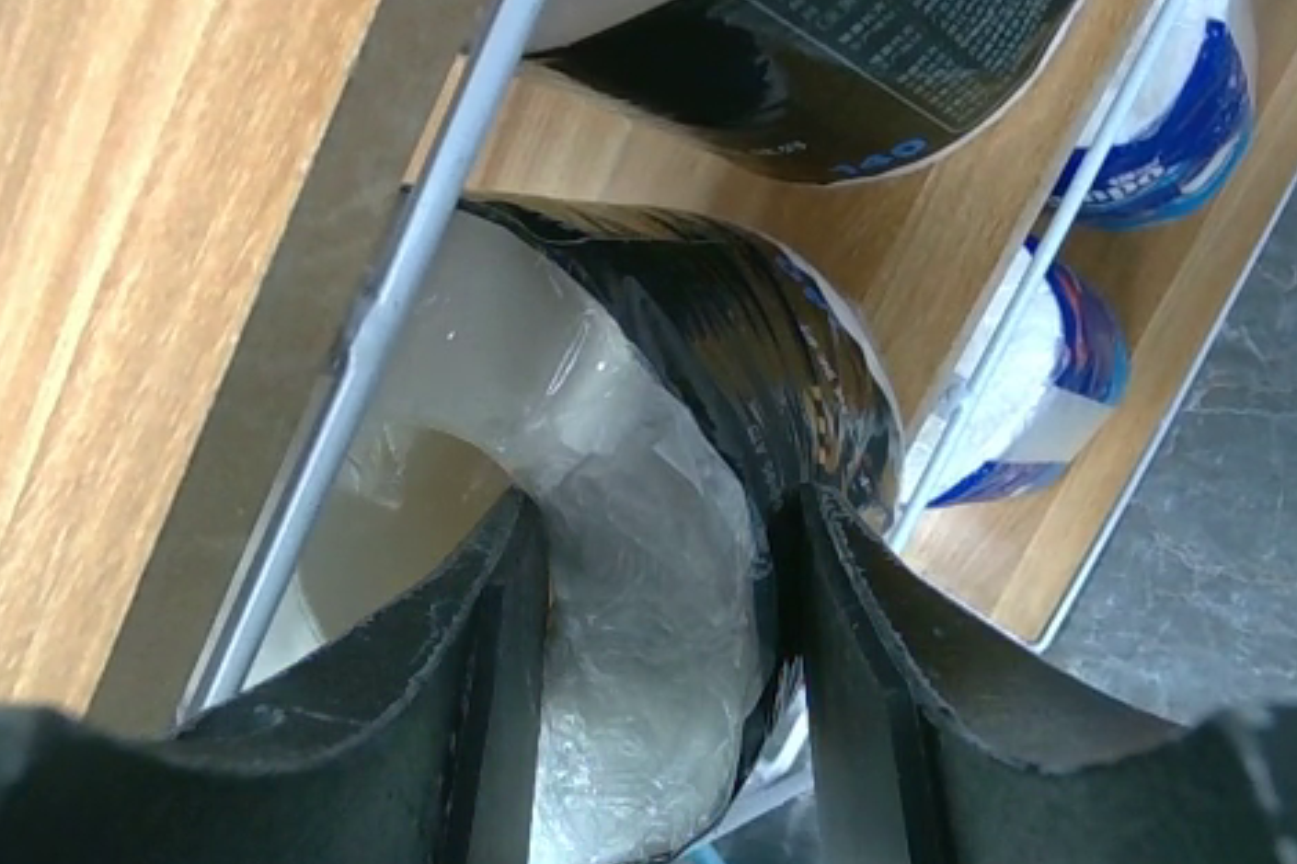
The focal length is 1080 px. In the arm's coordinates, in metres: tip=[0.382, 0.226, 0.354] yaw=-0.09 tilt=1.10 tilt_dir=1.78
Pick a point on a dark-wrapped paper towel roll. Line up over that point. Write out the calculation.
Dark-wrapped paper towel roll: pixel (636, 365)
Going straight down, the gripper lands at: (675, 506)
Error right in the image ≈ 0.011 m (measured in the arm's xy plane; from this camera angle, the point appears left of the landing spot)
Error up in the image ≈ 0.015 m
Image right, in the arm's axes = (cos(yaw), sin(yaw)) = (cos(-0.09), sin(-0.09)) = (0.996, -0.090)
Image up, in the arm's axes = (-sin(yaw), cos(yaw)) = (0.090, 0.996)
Move = error right · image right + error up · image up = 0.011 · (0.996, -0.090) + 0.015 · (0.090, 0.996) = (0.012, 0.014) m
Target = tip + move = (0.382, 0.226) + (0.012, 0.014) = (0.394, 0.240) m
Length of the move = √(0.012² + 0.014²) = 0.018 m
Already lined up (within 0.02 m)? 0.018 < 0.02, so yes
